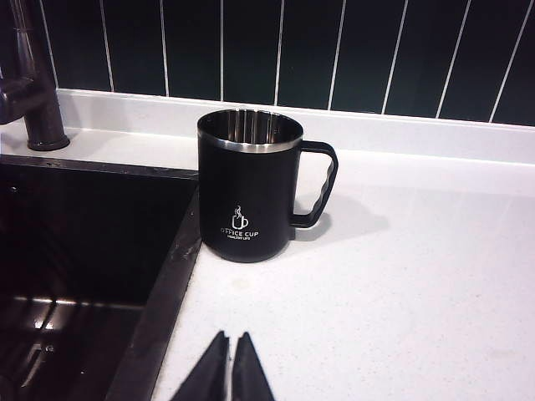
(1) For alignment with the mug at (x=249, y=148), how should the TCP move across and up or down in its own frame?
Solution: Left 0.011 m / down 0.029 m.
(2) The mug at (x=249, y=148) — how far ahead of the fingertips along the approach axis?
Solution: 0.188 m.
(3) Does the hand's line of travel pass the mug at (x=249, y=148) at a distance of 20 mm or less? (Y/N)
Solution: N.
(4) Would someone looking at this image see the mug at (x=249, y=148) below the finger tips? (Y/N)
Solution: N.
